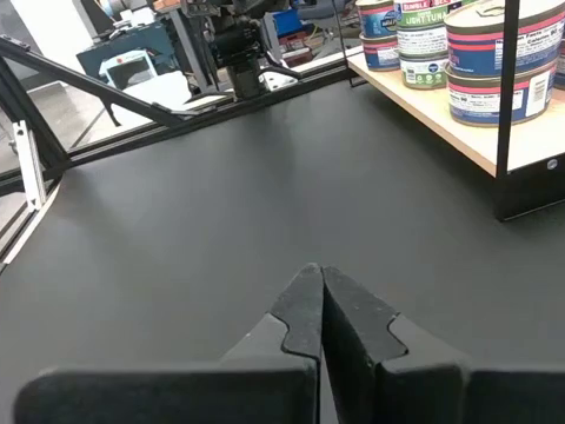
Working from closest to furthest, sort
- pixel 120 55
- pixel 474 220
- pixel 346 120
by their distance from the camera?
pixel 474 220, pixel 346 120, pixel 120 55

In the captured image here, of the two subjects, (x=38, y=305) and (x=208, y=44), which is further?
(x=208, y=44)

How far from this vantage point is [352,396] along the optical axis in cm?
7.1

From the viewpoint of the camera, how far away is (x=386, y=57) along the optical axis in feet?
1.58

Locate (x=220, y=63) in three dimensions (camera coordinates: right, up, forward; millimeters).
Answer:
(-99, 239, 612)

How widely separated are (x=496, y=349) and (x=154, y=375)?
23.4 cm

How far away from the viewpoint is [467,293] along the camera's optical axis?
25.0 centimetres

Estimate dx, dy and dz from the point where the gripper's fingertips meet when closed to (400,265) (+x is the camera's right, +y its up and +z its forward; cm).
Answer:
(7.8, -2.1, 17.7)

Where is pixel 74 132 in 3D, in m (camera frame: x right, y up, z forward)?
(-2.051, 0.785, 3.759)

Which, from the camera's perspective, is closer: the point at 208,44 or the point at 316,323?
the point at 316,323

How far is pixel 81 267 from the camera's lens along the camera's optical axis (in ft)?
1.34

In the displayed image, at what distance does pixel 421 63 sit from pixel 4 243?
1.900 ft

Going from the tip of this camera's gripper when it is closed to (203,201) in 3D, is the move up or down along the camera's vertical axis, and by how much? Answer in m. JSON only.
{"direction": "up", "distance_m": 0.031}

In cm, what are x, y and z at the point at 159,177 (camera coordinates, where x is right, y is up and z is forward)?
(-17.3, 4.9, 53.9)

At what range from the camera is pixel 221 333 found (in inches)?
11.05

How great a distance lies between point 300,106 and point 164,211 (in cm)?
28.1

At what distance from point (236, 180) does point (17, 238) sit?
316 millimetres

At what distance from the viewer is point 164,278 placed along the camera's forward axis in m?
0.35

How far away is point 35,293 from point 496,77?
1.540 feet

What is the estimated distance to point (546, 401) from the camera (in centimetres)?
3.4

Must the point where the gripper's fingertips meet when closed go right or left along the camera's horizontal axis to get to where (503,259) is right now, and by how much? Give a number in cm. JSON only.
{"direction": "right", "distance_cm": 14.3}

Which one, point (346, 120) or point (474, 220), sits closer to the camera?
point (474, 220)

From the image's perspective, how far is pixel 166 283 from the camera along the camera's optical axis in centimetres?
34.7

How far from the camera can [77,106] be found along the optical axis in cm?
457.0

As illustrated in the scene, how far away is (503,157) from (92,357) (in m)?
0.34

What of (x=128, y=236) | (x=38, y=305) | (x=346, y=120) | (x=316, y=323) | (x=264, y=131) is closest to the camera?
(x=316, y=323)

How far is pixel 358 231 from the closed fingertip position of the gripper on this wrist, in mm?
228
